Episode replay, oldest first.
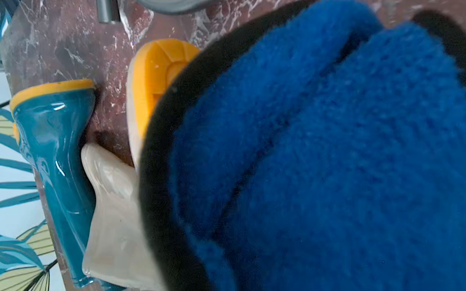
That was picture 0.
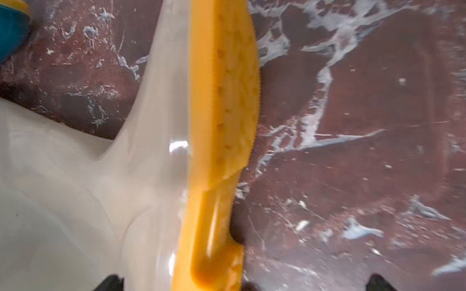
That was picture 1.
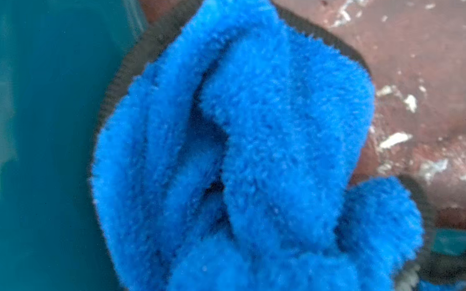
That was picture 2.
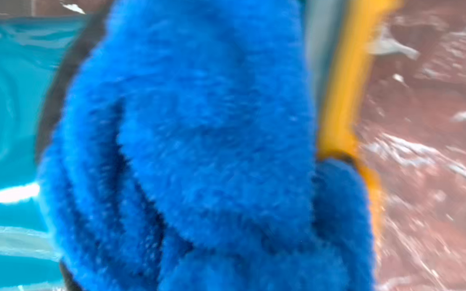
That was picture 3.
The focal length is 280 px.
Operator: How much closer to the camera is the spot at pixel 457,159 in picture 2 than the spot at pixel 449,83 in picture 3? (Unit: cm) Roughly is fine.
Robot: 4 centimeters.
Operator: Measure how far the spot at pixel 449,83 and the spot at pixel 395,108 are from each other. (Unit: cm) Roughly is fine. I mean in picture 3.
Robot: Approximately 3 centimeters.
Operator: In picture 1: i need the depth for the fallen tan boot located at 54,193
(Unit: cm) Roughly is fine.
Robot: Approximately 24 centimeters.
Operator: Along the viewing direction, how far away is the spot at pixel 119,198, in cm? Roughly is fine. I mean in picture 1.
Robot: Approximately 18 centimeters.
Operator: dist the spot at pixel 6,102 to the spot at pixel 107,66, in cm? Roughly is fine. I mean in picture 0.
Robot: Approximately 49 centimeters.
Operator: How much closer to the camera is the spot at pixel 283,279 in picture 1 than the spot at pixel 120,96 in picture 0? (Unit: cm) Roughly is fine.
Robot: 14 centimeters.
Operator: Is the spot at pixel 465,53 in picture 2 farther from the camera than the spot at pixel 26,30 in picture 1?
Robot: No.
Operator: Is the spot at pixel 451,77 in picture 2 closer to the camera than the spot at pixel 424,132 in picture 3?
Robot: Yes.
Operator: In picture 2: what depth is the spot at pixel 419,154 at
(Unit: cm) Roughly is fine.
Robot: Approximately 11 centimeters.
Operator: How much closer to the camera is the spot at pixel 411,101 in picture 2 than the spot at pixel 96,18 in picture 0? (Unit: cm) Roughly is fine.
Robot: 25 centimeters.
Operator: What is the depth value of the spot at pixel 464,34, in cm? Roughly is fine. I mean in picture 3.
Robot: Approximately 13 centimeters.
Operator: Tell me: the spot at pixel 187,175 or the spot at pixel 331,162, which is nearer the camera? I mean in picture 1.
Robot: The spot at pixel 187,175.
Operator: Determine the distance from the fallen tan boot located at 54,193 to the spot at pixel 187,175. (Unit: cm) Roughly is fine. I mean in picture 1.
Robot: Approximately 15 centimeters.
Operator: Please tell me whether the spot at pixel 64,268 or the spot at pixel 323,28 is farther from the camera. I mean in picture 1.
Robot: The spot at pixel 64,268.
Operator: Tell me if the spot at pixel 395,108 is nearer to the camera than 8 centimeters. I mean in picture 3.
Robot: No.
